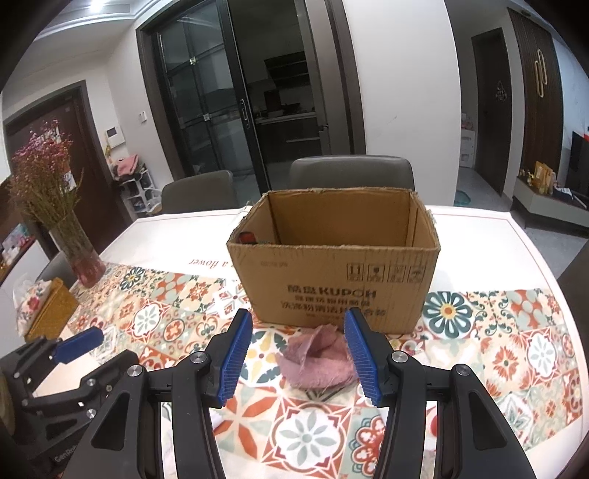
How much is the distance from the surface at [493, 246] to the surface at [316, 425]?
485 mm.
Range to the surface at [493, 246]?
361 mm.
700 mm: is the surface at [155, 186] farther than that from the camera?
Yep.
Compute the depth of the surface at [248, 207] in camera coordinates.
661 mm.
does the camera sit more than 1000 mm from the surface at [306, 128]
Yep.
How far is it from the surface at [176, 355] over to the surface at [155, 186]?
2019 mm.
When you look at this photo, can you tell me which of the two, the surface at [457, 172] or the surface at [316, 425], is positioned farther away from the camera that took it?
The surface at [457, 172].
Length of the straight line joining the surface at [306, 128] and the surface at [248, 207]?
2781 mm.
